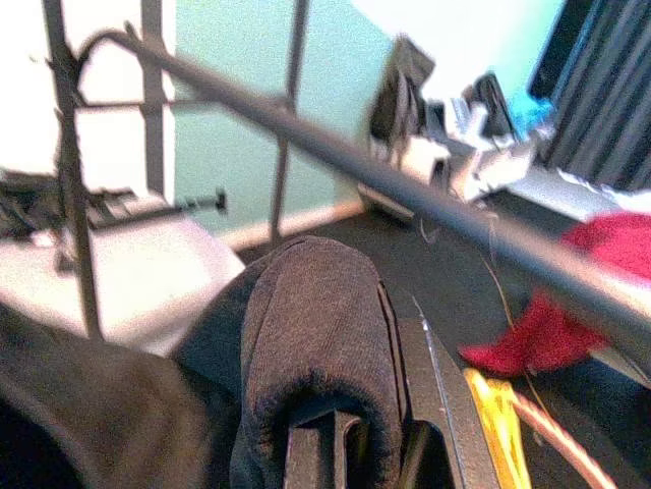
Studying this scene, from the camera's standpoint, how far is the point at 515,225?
0.24m

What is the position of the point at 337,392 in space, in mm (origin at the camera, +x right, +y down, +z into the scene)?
(1, 24, 63)

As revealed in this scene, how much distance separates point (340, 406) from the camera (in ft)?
0.21

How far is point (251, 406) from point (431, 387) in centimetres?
3.0

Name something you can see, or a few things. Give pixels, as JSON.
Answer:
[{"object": "rail", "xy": [407, 184]}]

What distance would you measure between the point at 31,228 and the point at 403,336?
1.08 meters

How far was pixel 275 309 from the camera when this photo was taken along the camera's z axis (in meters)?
0.08

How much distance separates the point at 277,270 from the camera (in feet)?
0.31

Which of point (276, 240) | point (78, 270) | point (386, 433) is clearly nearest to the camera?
point (386, 433)

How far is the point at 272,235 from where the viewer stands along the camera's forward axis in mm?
763

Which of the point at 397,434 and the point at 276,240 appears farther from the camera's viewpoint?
the point at 276,240

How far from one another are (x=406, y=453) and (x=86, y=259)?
574 mm

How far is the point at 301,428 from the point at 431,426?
0.02 m

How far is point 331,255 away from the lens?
0.10 metres

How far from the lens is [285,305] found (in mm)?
82

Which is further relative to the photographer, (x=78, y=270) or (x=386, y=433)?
(x=78, y=270)

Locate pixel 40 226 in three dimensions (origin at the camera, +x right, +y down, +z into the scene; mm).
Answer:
(-667, -22, 921)

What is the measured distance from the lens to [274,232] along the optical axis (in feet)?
2.49
